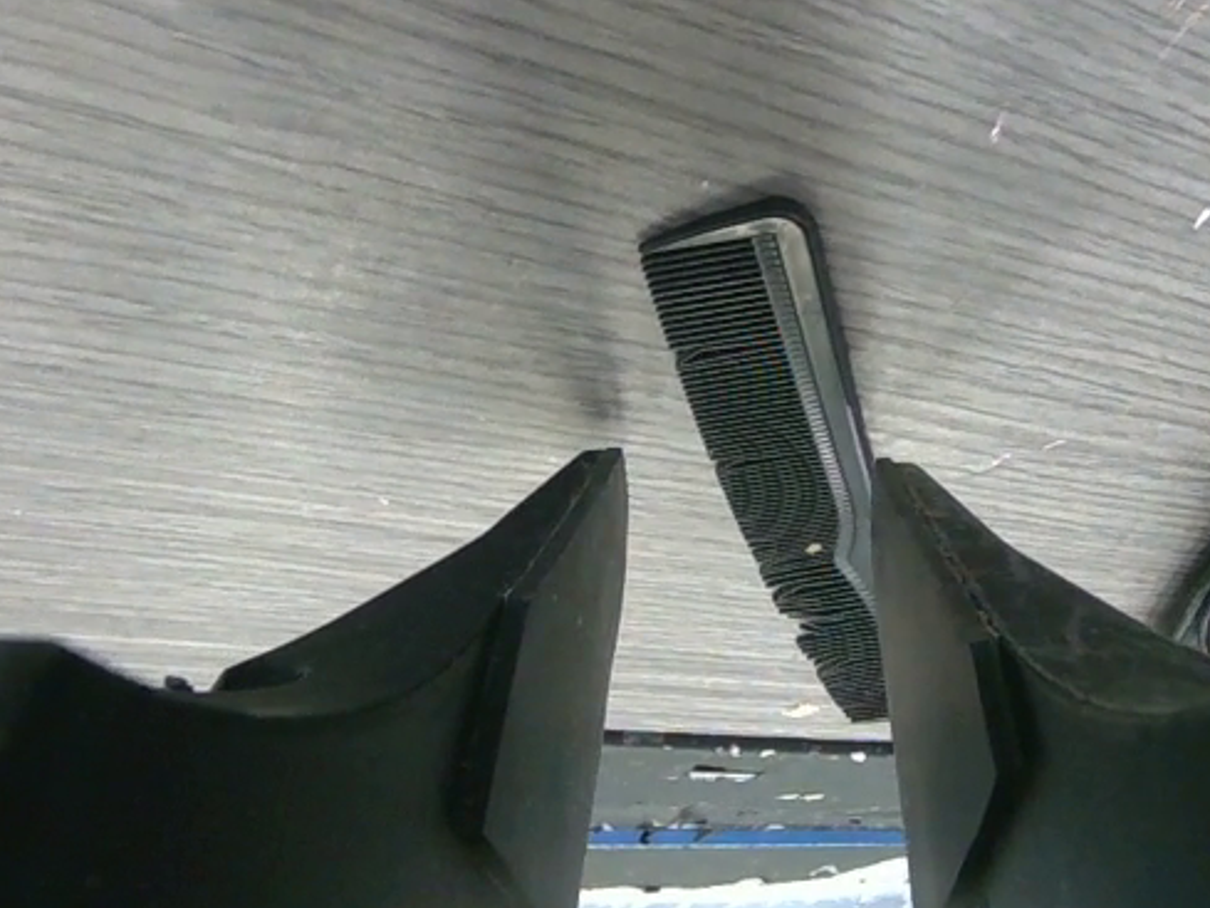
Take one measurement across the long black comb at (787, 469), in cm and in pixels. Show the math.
True span ≈ 2.3 cm
Opposite edges: (727, 490), (868, 443)
Apparent span = √((868 - 727)² + (490 - 443)²) = 149 px
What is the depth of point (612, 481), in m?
0.134
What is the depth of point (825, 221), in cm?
12.7
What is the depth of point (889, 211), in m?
0.127
